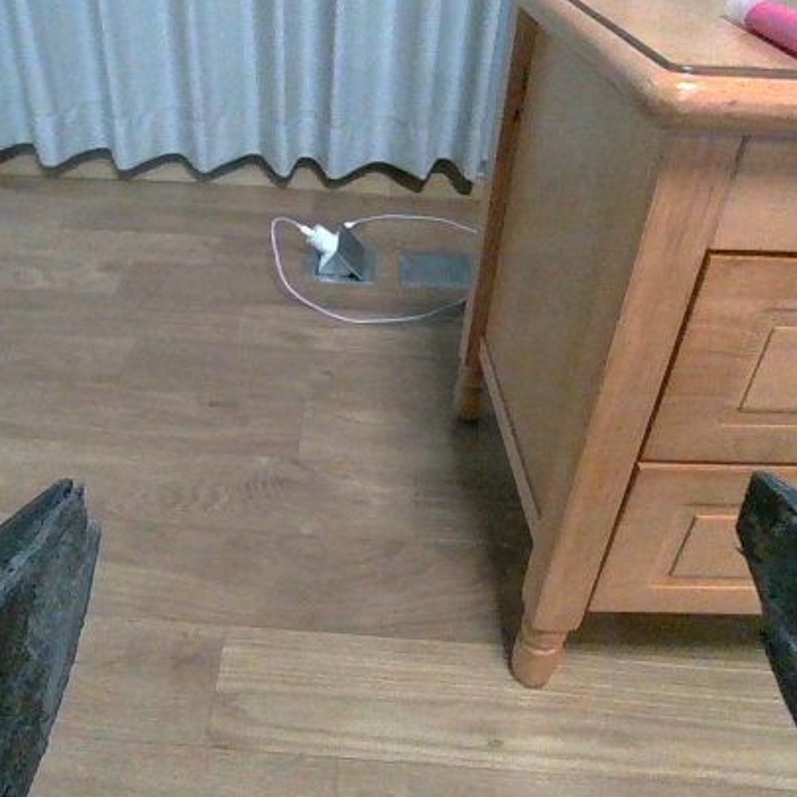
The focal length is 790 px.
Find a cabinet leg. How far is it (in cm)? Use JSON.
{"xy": [538, 650], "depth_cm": 63.1}
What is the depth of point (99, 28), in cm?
142.9
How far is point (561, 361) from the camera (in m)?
0.559
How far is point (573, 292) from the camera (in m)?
0.532
